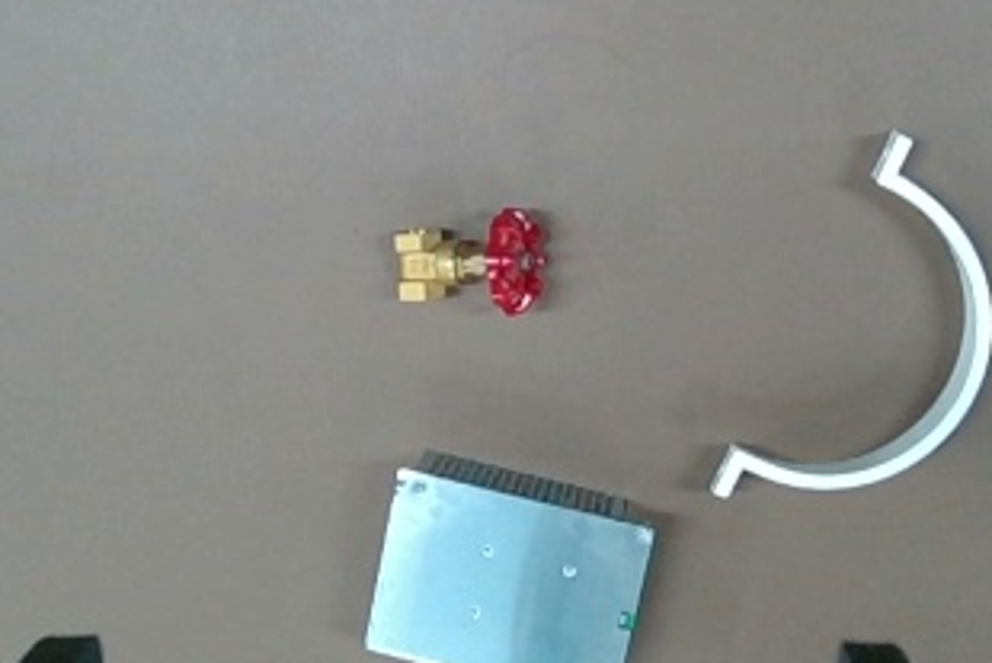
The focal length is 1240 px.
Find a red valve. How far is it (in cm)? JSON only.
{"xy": [513, 235], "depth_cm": 59.4}
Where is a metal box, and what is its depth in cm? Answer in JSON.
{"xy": [513, 571], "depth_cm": 61.6}
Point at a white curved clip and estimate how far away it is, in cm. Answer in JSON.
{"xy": [974, 353], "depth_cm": 59.4}
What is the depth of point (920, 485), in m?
0.626
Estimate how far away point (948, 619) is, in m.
0.633
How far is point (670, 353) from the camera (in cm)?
63.2
